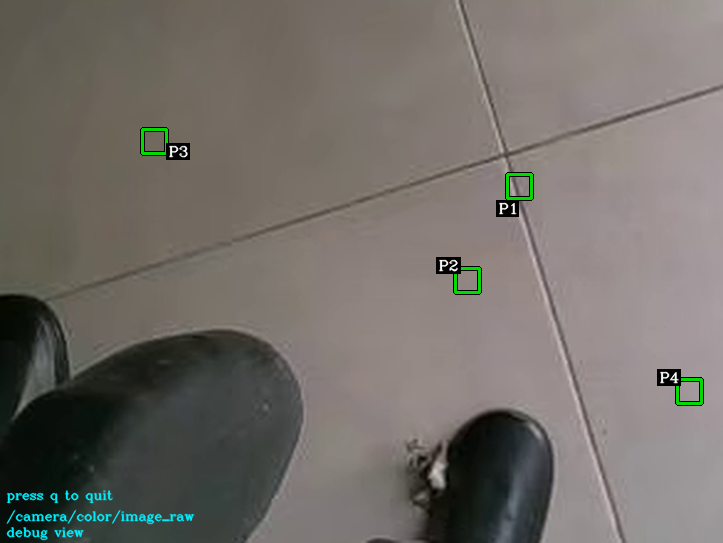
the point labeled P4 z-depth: 62.5 centimetres.
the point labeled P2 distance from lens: 65.8 centimetres.
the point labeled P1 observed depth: 65.0 centimetres.
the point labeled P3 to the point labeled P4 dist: 39.4 centimetres.
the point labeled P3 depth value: 70.4 centimetres.
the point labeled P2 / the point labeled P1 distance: 7.0 centimetres.
